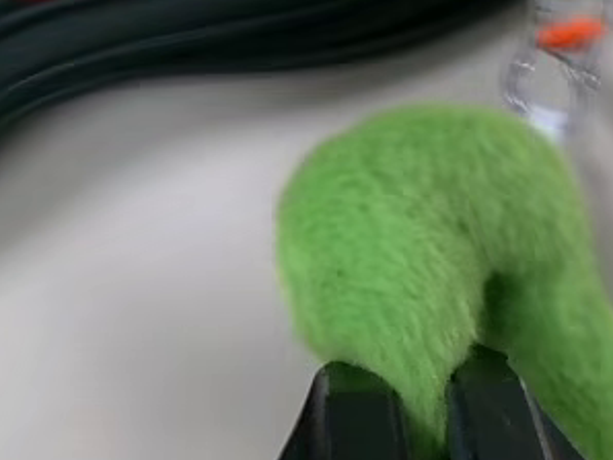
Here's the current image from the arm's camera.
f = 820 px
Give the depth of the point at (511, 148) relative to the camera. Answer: Depth: 93 millimetres.
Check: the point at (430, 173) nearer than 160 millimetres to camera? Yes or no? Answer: yes
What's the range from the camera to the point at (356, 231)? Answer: That's 87 millimetres.
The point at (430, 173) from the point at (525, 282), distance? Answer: Approximately 17 millimetres.
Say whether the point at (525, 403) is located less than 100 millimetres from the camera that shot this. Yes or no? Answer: yes
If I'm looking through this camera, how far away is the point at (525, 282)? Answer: Maybe 93 millimetres.
